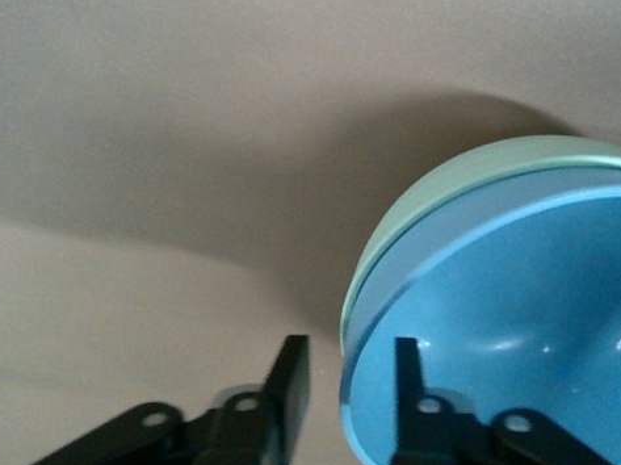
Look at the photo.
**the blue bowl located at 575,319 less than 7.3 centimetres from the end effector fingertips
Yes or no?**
no

